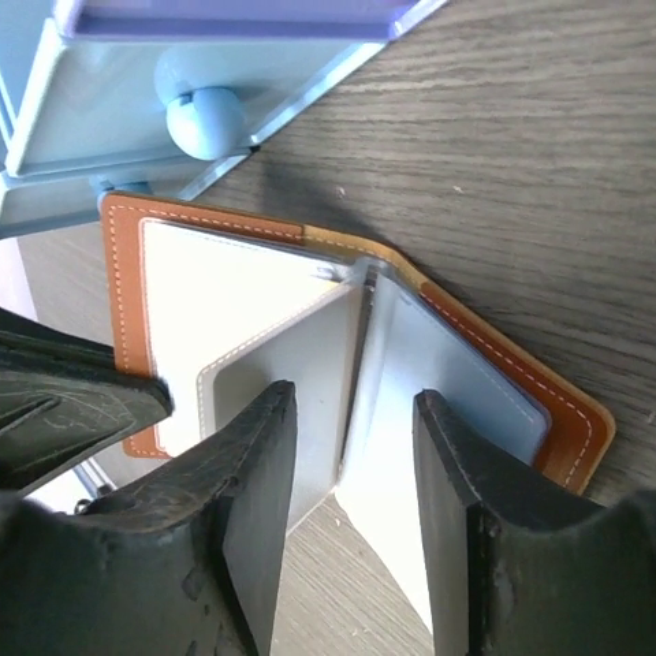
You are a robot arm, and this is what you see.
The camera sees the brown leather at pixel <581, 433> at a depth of 129 mm.
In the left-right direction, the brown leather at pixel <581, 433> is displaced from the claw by 50 mm to the right.
